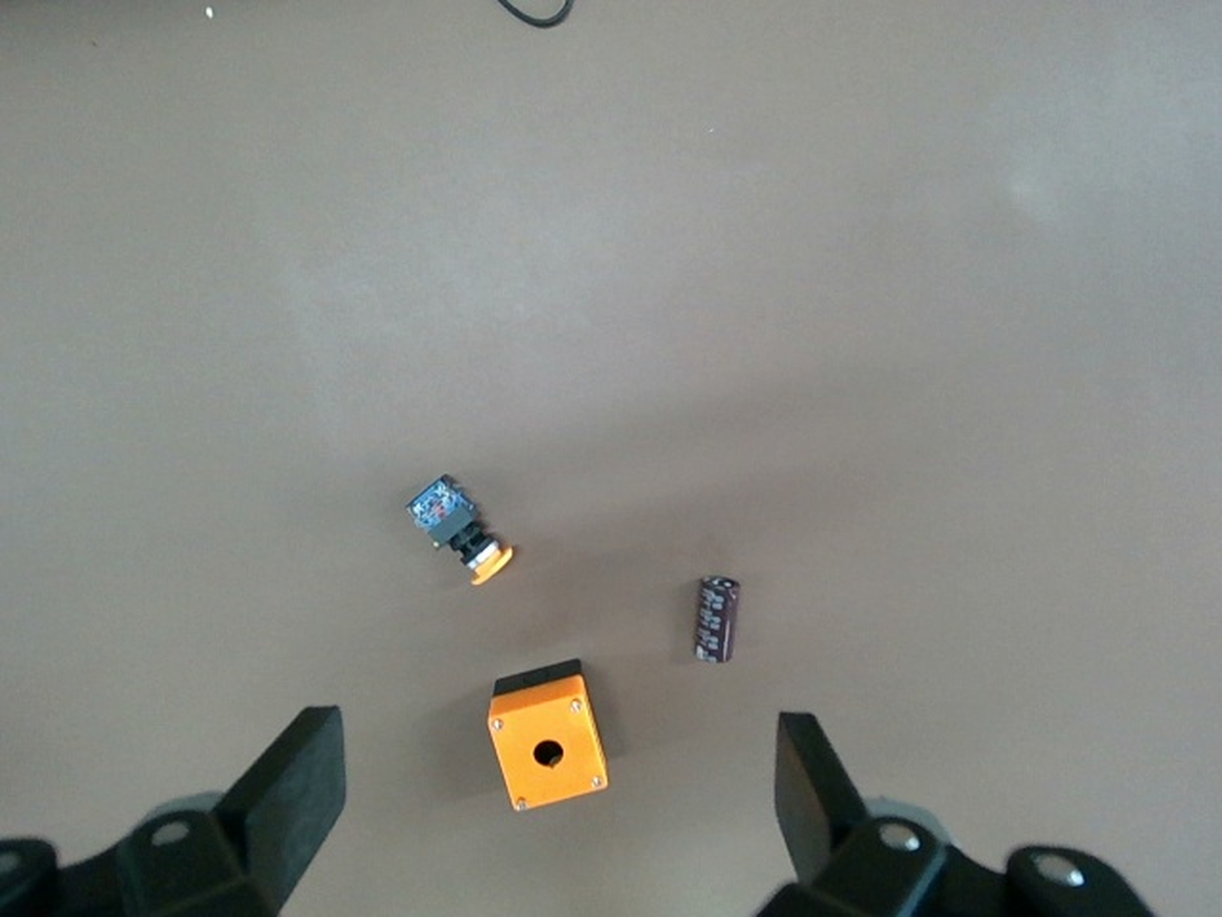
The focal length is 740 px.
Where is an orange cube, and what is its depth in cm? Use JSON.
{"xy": [548, 736], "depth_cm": 54.2}
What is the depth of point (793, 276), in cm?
56.6
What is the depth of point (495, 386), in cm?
56.1
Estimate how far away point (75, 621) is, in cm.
56.2
